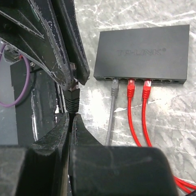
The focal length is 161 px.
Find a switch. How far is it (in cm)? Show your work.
Pixel: (142, 49)
Edge pixels: (97, 50), (188, 54)
Size in pixels = √((188 - 97)² + (54 - 50)²) = 91 px
Actual size ≈ 15.8 cm
Distance from the camera = focal length · actual size / size in pixels = 161 · 15.8 / 91 = 28.0 cm
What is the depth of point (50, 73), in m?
0.121
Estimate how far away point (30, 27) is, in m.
0.110
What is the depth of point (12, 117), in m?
0.401
